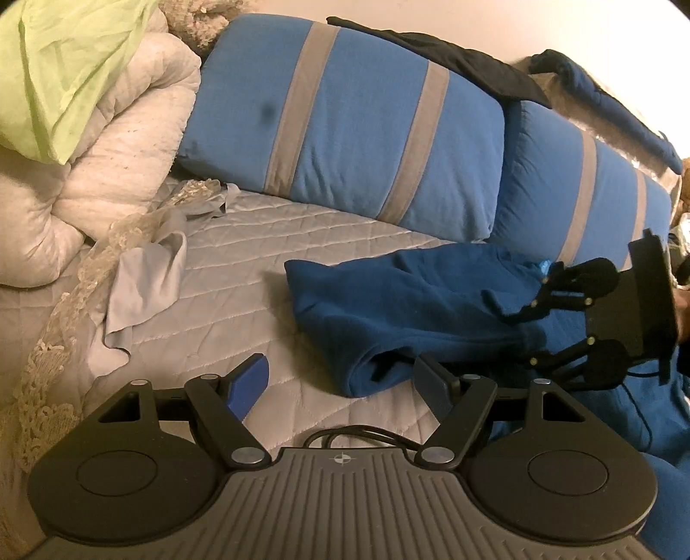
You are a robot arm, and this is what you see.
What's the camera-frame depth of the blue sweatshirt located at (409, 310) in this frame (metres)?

0.281 m

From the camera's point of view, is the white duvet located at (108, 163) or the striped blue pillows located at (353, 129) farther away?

the striped blue pillows

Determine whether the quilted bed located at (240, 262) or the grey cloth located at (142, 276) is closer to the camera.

the grey cloth

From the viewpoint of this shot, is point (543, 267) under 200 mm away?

no

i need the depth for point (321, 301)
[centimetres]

27.7 cm

